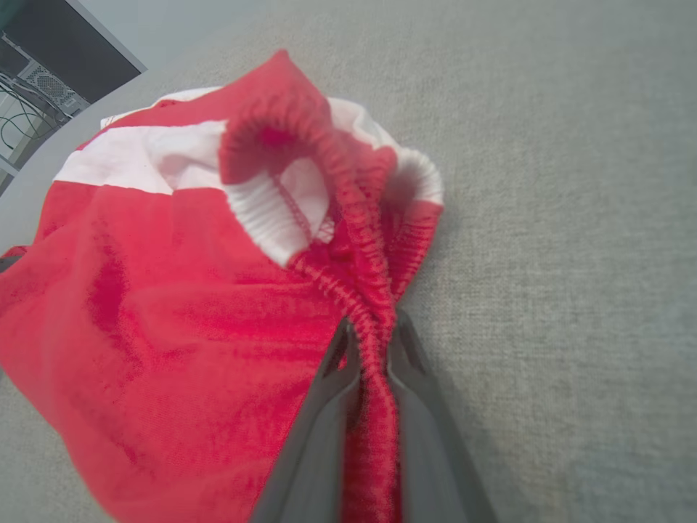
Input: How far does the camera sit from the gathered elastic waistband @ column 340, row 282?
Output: 10.0 centimetres
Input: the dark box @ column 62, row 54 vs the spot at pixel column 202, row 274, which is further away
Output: the dark box @ column 62, row 54
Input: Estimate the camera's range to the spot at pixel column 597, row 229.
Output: 8.7 centimetres
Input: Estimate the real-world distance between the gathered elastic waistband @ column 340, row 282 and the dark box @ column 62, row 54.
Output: 162.3 centimetres
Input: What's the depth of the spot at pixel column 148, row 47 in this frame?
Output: 76.2 centimetres
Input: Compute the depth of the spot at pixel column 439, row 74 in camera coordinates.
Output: 14.0 centimetres
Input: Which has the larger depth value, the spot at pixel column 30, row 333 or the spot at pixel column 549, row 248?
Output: the spot at pixel column 30, row 333
